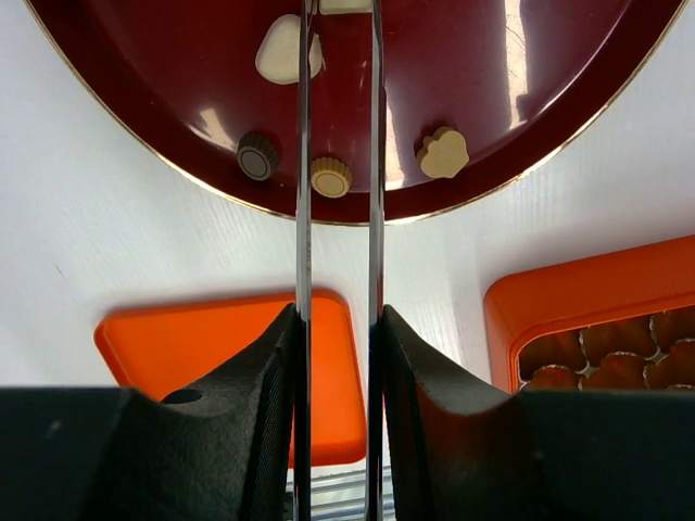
Prompt: How far the fingers are from the dark red round plate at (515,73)? [millimetres]
Response: 165

